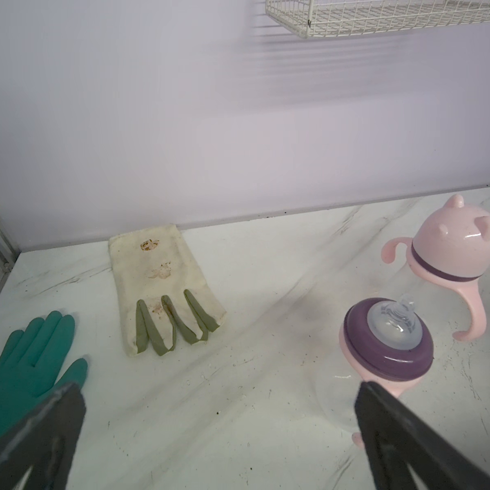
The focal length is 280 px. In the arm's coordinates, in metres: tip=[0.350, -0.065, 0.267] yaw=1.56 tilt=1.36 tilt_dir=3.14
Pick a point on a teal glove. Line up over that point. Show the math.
Teal glove: at (21, 374)
Spot straight below the gripper: below the picture
Offset right in the picture ~ -0.254 m
Offset up in the picture ~ 0.122 m
Picture right, in the arm's axes = (cos(yaw), sin(yaw)) = (cos(1.56), sin(1.56)) = (0.011, 1.000)
Picture up, in the arm's axes = (-sin(yaw), cos(yaw)) = (-1.000, 0.011)
Move = offset right * picture right + offset up * picture up = -0.254 * (0.011, 1.000) + 0.122 * (-1.000, 0.011) = (-0.125, -0.253) m
Goal = tip + move = (0.350, -0.065) + (-0.125, -0.253) = (0.225, -0.318) m
Distance to move = sqrt((-0.125)**2 + (-0.253)**2) = 0.282 m
Lined up before the move (within 0.02 m)? 0.282 >= 0.02, so no
